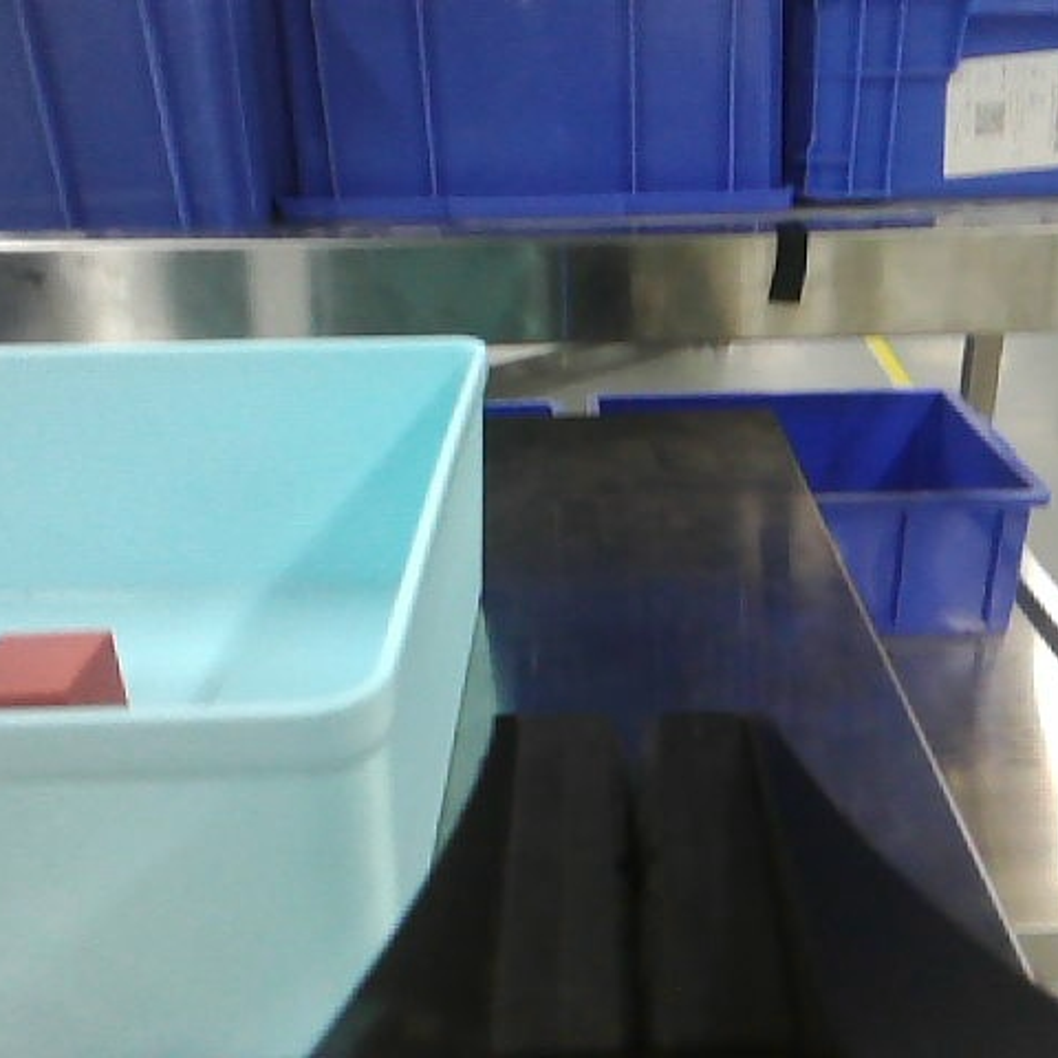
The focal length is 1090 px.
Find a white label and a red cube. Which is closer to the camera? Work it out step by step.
White label: at (1017, 109), depth: about 73.6 cm
Red cube: at (34, 671), depth: about 29.1 cm
Comparison: 29.1 < 73.6
Closer to the camera: red cube
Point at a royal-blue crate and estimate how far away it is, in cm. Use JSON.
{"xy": [904, 100], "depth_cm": 74.3}
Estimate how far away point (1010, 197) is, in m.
0.756
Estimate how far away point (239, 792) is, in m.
0.217
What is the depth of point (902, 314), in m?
0.594
